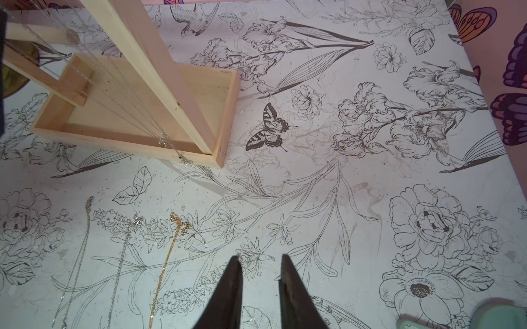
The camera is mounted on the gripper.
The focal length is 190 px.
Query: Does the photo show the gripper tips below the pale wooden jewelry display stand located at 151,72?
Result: Yes.
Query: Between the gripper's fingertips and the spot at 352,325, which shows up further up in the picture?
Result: In the picture, the gripper's fingertips appear further up.
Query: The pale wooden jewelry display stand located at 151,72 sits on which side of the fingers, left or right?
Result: That's left.
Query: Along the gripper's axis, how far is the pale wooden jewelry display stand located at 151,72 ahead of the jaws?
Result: Something like 0.088 meters.
